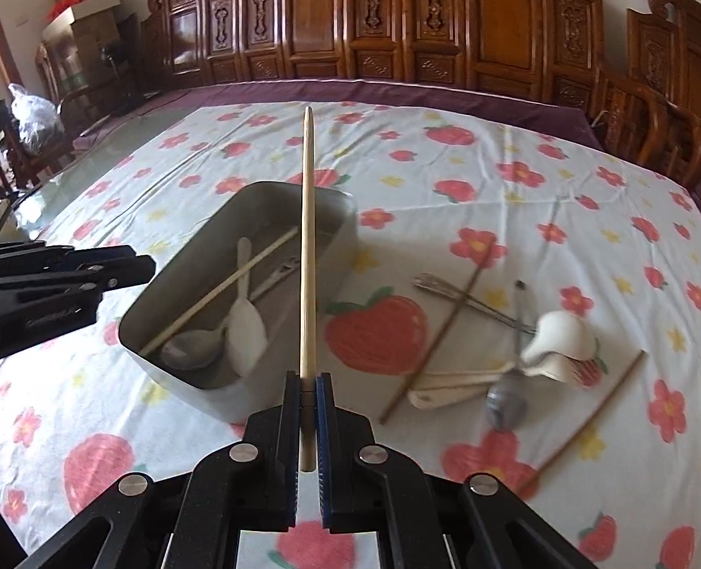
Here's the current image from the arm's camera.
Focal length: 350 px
### From the camera, how far is pixel (x=35, y=267)?
a. 7.0 centimeters
b. 3.2 centimeters
c. 15.2 centimeters
c. 15.2 centimeters

### Which one is closer up, pixel (x=314, y=20) or pixel (x=218, y=350)?
a. pixel (x=314, y=20)
b. pixel (x=218, y=350)
b. pixel (x=218, y=350)

### For this image, is the camera closer to pixel (x=501, y=255) or not, when compared with pixel (x=344, y=142)?
a. No
b. Yes
b. Yes

### Which of pixel (x=169, y=284) and pixel (x=503, y=192) is at the greater distance from the camera?
a. pixel (x=169, y=284)
b. pixel (x=503, y=192)
b. pixel (x=503, y=192)

### So how far is pixel (x=169, y=284) from pixel (x=344, y=142)?
a. 34.4 centimeters
b. 53.0 centimeters
c. 14.5 centimeters
d. 22.4 centimeters
a. 34.4 centimeters

